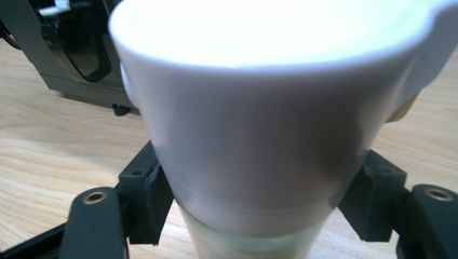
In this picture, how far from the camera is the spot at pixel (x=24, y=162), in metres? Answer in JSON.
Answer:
{"result_m": 0.193}
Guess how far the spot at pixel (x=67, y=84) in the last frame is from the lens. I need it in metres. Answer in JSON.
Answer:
{"result_m": 0.238}
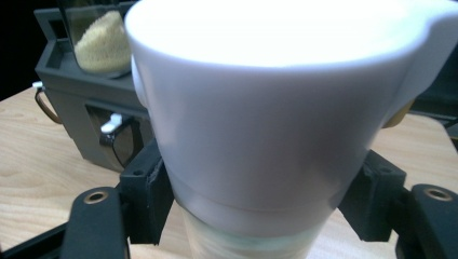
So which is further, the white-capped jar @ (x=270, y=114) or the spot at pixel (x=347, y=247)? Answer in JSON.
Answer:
{"result": "spot at pixel (x=347, y=247)"}
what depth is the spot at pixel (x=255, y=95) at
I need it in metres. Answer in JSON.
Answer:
{"result_m": 0.040}
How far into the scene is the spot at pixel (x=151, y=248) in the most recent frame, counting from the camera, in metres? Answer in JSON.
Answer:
{"result_m": 0.220}
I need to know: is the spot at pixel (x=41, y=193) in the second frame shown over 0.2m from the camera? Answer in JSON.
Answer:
{"result": true}
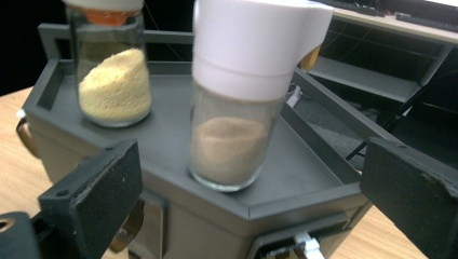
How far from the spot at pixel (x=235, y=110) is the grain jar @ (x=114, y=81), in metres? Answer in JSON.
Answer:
{"result_m": 0.106}
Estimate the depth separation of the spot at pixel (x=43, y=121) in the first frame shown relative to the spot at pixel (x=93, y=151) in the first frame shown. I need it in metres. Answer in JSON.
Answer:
{"result_m": 0.035}
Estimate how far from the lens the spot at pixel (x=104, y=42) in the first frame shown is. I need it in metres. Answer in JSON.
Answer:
{"result_m": 0.191}
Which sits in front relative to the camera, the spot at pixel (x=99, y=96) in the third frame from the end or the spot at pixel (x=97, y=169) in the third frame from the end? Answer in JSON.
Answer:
{"result": "spot at pixel (x=97, y=169) in the third frame from the end"}
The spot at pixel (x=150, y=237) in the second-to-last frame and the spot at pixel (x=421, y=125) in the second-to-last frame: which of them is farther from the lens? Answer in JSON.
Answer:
{"result": "spot at pixel (x=421, y=125) in the second-to-last frame"}
